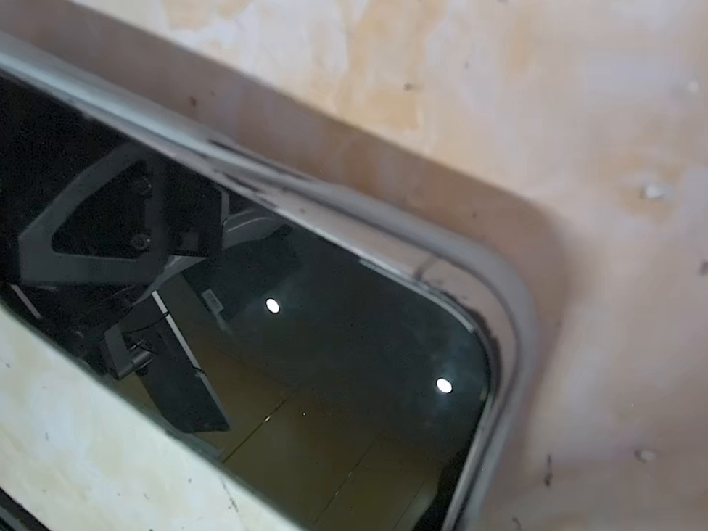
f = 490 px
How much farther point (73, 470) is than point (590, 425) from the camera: 4.5 inches.
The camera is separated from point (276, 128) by 3.8 inches.
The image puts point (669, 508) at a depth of 2.8 inches.
